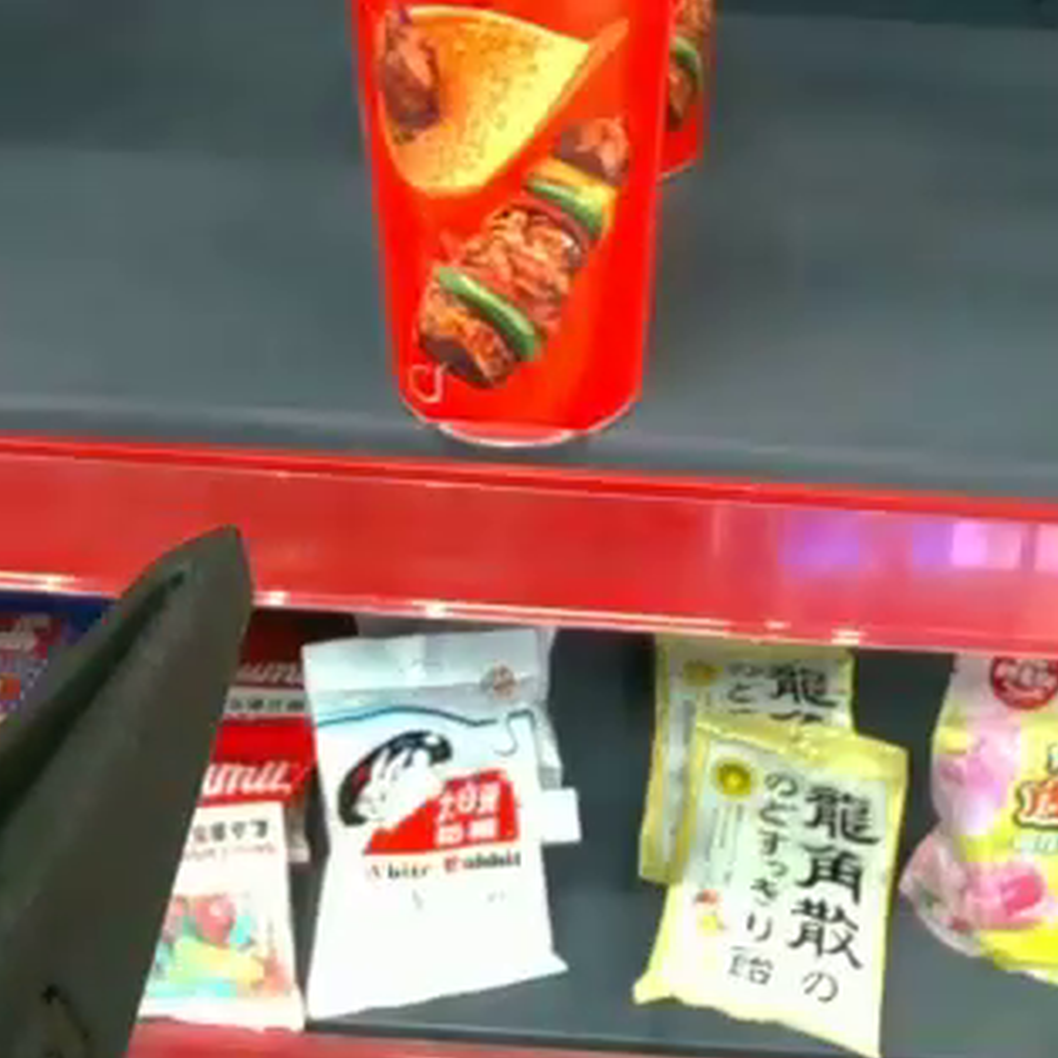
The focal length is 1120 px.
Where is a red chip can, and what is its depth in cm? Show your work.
Location: (515, 201)
Opposite edges: (376, 221), (654, 221)
Size in the image = 654 − 376 = 278 px
Real size ≈ 6.0 cm
Depth = focal length × real size ÷ size in the image = 1120 × 6.0 ÷ 278 = 24.2 cm
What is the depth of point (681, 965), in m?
0.605
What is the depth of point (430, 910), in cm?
61.6
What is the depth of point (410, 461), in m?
0.268
